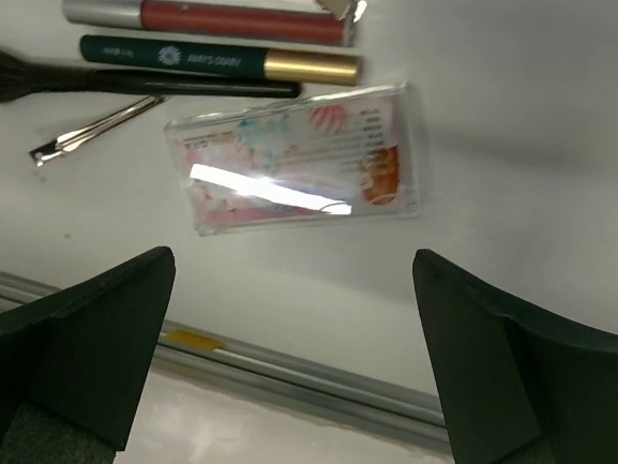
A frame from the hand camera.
If you measured straight from the gold cap near column 292, row 66 to the red tube near column 162, row 16 with a ruler, what would you get?
(A) 128 mm (B) 266 mm (C) 30 mm (D) 62 mm
Answer: (D) 62 mm
hmm, the gold cap near column 292, row 66 or the red tube near column 162, row 16, which one is actually larger
(A) the red tube (B) the gold cap
Answer: (A) the red tube
I'm curious how wide the gold cap near column 292, row 66 is. Roughly is fine.
Answer: 12 mm
Could you tell me the width of the red tube near column 162, row 16? Roughly is fine.
Answer: 12 mm
